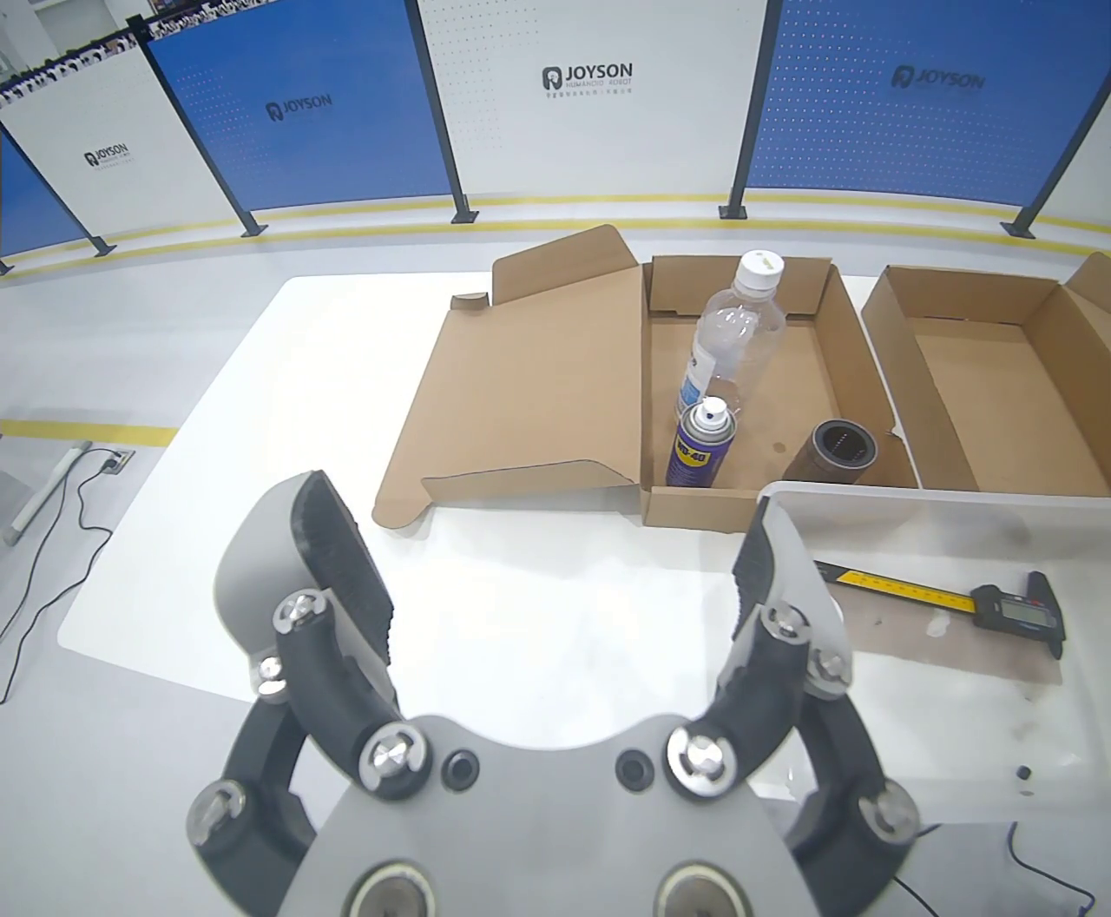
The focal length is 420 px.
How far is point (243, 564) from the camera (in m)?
0.09
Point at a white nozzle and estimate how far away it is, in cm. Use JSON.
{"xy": [713, 410], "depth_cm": 30.9}
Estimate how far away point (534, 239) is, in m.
2.12
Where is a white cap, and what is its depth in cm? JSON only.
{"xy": [760, 273], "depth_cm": 28.0}
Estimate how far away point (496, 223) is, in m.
2.23
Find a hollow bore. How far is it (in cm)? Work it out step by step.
Pixel: (834, 451)
Opposite edges: (806, 441), (859, 478)
Size in pixels = √((859 − 806)² + (478 − 441)²) = 65 px
Physical size ≈ 4.9 cm
Distance = focal length × physical size / size in pixels = 420 × 4.9 / 65 = 31.7 cm
